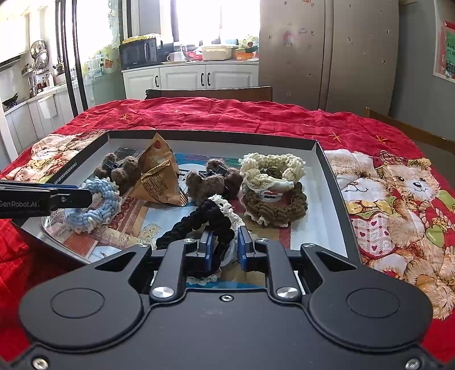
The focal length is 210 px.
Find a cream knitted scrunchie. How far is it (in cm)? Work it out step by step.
Location: (289, 165)
Endpoints: (240, 172), (304, 172)
Span in the image = 304 - 240 = 64 px
Physical span ≈ 6.5 cm
Depth = focal length * physical span / span in the image = 210 * 6.5 / 64 = 21.3 cm
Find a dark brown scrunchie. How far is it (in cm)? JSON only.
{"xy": [275, 215], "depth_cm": 17.9}
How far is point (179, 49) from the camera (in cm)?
174.4
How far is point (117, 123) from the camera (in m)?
0.434
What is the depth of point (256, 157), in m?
0.219
